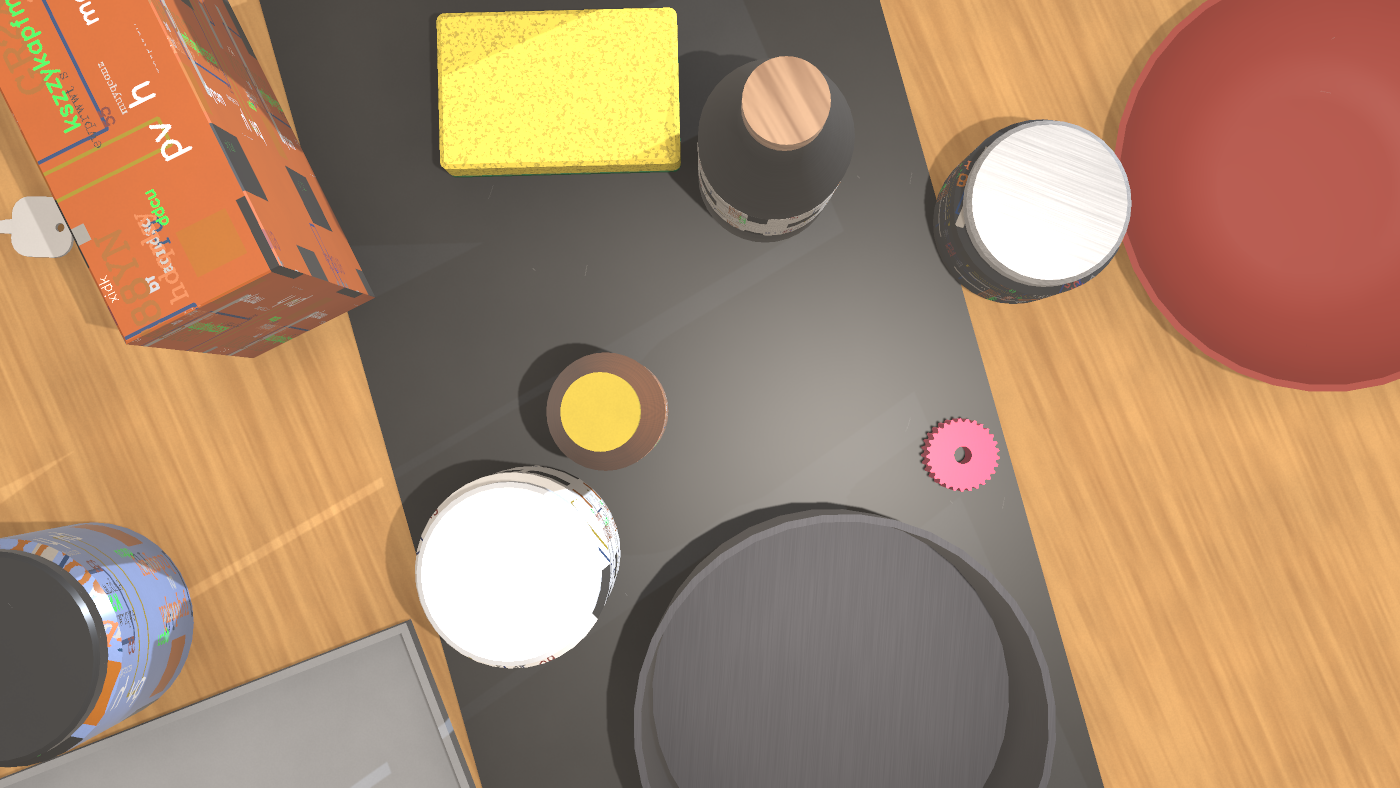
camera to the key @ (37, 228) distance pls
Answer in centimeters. 94.1
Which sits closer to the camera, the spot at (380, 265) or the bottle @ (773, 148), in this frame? bottle @ (773, 148)
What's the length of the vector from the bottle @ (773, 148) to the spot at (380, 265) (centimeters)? 27.5
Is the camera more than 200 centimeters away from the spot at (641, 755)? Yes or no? No
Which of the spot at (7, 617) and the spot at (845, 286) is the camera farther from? spot at (845, 286)
